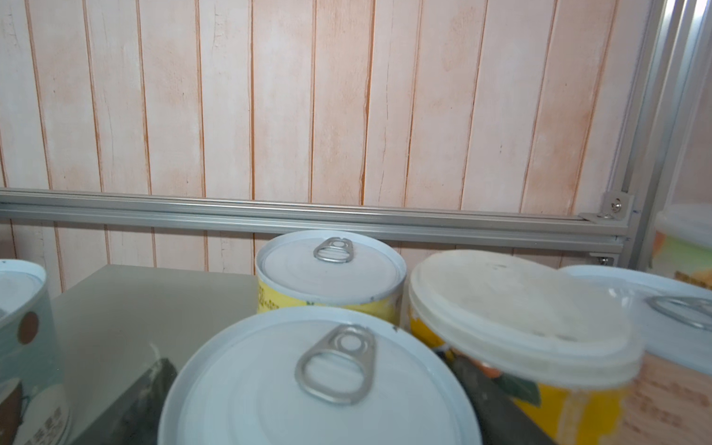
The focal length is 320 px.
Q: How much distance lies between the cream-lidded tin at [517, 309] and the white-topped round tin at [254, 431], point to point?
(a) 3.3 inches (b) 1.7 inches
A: (a) 3.3 inches
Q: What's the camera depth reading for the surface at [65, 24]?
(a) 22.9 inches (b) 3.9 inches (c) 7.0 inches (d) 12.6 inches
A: (d) 12.6 inches
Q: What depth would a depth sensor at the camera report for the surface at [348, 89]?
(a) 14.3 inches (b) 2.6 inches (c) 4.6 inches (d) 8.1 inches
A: (a) 14.3 inches
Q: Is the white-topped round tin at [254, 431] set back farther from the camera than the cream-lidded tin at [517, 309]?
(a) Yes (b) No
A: (b) No
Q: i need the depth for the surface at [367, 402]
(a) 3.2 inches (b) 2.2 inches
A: (a) 3.2 inches
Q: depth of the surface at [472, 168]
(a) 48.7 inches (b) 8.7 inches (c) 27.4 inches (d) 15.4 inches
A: (d) 15.4 inches
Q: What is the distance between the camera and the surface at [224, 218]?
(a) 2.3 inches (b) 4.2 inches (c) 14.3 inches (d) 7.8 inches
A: (c) 14.3 inches
